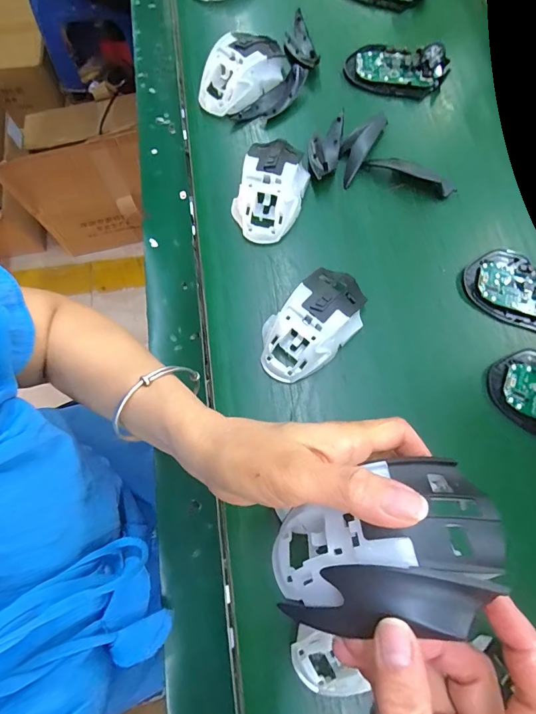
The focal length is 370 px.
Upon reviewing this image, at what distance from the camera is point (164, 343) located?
346 millimetres

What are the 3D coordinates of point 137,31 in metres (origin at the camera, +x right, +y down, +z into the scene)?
(-0.159, -0.396, 0.454)

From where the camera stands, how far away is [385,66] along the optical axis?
1.406ft

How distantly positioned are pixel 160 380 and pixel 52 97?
1.357 m

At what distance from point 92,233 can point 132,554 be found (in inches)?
40.44

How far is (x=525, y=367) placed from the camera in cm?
33.7

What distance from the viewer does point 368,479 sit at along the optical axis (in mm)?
158

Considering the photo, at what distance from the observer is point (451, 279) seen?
1.214 feet

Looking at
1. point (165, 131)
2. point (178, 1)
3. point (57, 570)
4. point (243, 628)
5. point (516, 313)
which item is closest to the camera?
point (57, 570)

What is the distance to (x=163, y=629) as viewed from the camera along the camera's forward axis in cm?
26.1

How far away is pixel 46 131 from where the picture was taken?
3.523 feet

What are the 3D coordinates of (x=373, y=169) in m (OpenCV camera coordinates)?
(0.112, -0.199, 0.396)

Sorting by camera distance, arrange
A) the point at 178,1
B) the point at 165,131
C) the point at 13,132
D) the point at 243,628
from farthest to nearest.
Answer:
1. the point at 13,132
2. the point at 178,1
3. the point at 165,131
4. the point at 243,628

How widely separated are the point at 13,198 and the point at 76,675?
3.418 ft

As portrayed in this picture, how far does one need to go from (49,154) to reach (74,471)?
83.5 centimetres

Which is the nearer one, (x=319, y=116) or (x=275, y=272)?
(x=275, y=272)

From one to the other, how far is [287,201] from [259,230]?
0.039 meters

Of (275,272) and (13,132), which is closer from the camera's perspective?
(275,272)

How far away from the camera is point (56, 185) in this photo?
89.1 centimetres

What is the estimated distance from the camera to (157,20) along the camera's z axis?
455 millimetres

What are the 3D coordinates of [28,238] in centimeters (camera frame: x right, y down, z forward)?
(-66.7, -33.1, 104.3)

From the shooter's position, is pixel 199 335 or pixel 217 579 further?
pixel 199 335

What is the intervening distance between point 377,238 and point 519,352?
0.174 metres
